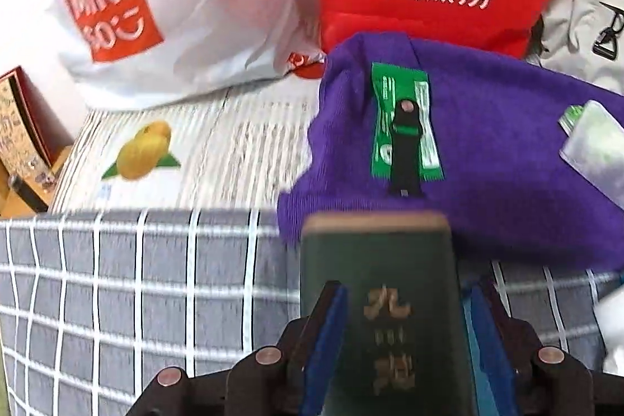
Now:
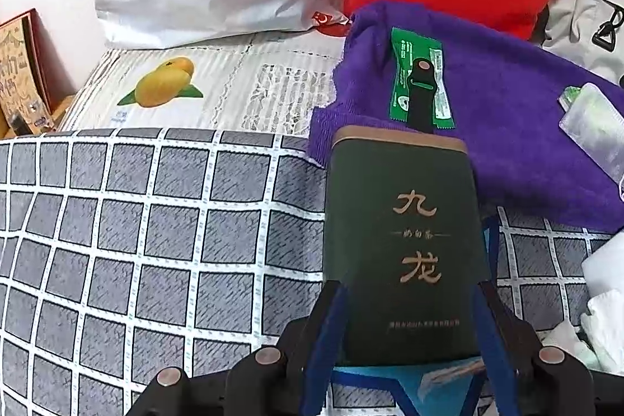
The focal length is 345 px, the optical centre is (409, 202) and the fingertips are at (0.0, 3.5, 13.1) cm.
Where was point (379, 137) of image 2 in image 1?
[348, 226]
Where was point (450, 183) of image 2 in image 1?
[425, 272]
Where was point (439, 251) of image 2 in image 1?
[413, 350]
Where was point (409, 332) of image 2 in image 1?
out of view
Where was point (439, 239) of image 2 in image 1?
[413, 339]
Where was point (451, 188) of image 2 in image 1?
[426, 278]
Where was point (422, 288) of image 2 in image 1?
[396, 396]
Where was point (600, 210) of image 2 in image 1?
[606, 253]
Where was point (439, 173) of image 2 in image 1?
[412, 261]
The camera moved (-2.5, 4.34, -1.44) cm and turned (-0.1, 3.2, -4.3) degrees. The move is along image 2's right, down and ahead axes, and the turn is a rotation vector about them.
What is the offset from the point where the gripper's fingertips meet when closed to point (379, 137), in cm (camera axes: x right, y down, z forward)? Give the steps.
Same point in image 1: (348, 226)
Lens distortion: small
Without the rotation = (348, 226) rotated by (0.1, -3.2, 4.3) degrees = (326, 220)
Shift in y = 220 − 137 = 83 px
Pixels from centre = 220 − 202 = 18 px
Depth = (focal length × move down − pixels from centre × move ahead) / shift = (345 × 4.34 − 18 × (-1.44)) / 83 = (1497.3 − (-25.92)) / 83 = 1523.22 / 83 = 18.4 cm
Right of the camera = (x − centre x) × depth / focal length = (379 − 409) × 18.4 / 345 = -1.6 cm
Down from the camera = (y − centre y) × depth / focal length = (137 − 202) × 18.4 / 345 = -3.5 cm
From the fingertips = (right, down, depth) − fingertips = (-1.6, -3.5, 18.4) − (0.0, 3.5, 13.1) = (-1.6, -7.0, 5.3) cm
Between the fingers? no
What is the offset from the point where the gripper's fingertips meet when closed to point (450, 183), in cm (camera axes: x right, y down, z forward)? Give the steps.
Same point in image 1: (425, 272)
Lens distortion: small
Without the rotation = (425, 272) rotated by (0.1, -3.2, 4.3) degrees = (400, 272)
Shift in y = 272 − 183 = 89 px
Pixels from centre = 272 − 202 = 70 px
Depth = (focal length × move down − pixels from centre × move ahead) / shift = (345 × 4.34 − 70 × (-1.44)) / 89 = (1497.3 − (-100.8)) / 89 = 1598.1 / 89 = 18.0 cm
Right of the camera = (x − centre x) × depth / focal length = (450 − 409) × 18.0 / 345 = 2.1 cm
Down from the camera = (y − centre y) × depth / focal length = (183 − 202) × 18.0 / 345 = -1.0 cm
From the fingertips = (right, down, depth) − fingertips = (2.1, -1.0, 18.0) − (0.0, 3.5, 13.1) = (2.1, -4.5, 4.9) cm
Between the fingers? no
